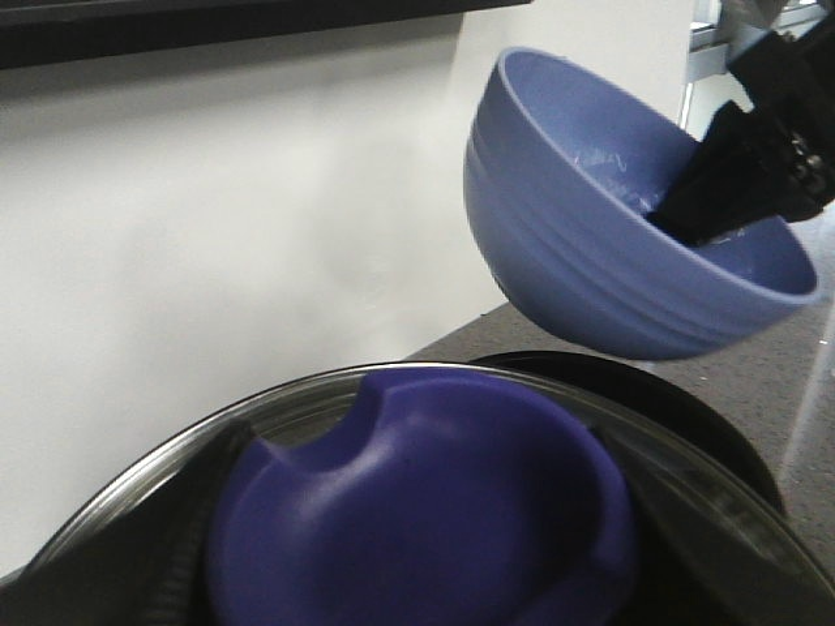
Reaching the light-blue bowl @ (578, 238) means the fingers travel two inches right, zero inches up and four inches forward.
